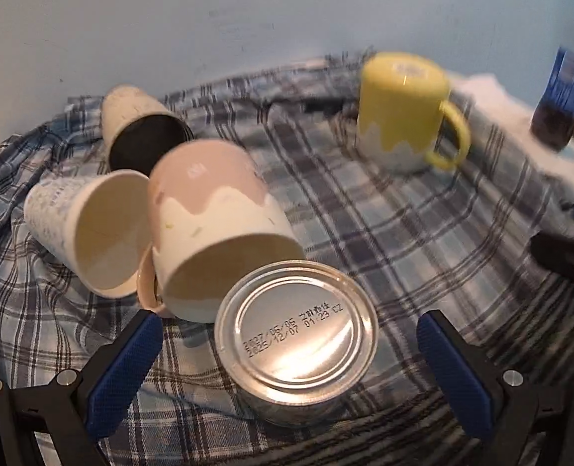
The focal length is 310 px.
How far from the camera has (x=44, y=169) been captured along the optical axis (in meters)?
0.302

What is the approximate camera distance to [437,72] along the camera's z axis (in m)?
0.223

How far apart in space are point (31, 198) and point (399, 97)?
0.324 metres

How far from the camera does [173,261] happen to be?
0.135 m

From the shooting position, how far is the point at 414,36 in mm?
484

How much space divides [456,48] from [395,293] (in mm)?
657

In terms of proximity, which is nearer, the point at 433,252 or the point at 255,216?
the point at 255,216

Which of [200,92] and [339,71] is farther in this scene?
[200,92]

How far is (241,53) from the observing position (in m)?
0.414

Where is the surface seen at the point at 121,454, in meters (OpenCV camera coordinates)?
(-0.104, 0.140, 0.133)

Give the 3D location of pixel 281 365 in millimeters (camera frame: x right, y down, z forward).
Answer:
(-2, 50, 109)

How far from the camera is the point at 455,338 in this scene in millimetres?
83

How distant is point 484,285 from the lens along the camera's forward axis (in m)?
0.193

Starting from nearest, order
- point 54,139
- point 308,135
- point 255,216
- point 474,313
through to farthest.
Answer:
point 255,216 → point 474,313 → point 308,135 → point 54,139

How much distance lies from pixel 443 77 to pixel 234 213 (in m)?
0.222

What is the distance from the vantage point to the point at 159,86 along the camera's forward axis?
40.0cm

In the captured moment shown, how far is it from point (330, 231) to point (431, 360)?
14.9cm

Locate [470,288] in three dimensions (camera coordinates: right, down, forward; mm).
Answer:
(133, 42, 192)

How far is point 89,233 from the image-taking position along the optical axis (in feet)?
0.511

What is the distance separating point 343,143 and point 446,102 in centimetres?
11.2

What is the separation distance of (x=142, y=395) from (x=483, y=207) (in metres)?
0.300

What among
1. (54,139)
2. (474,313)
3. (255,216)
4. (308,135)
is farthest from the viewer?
(54,139)

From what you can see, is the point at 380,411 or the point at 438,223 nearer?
the point at 380,411
